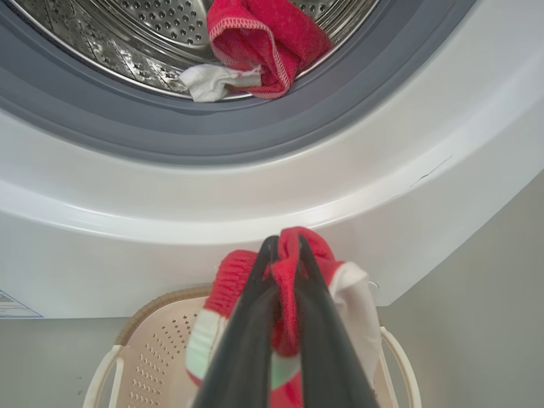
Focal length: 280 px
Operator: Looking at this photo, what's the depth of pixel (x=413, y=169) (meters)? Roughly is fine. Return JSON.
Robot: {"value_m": 0.23}
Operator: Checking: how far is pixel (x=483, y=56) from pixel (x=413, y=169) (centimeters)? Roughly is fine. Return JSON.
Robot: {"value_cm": 9}
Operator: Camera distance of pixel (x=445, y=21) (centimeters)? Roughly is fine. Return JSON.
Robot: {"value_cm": 16}
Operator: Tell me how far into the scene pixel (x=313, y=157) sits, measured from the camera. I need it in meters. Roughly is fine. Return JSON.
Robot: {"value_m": 0.23}
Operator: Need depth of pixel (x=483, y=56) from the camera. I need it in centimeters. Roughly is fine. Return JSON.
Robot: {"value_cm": 17}
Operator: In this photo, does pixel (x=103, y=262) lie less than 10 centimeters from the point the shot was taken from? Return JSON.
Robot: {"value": false}
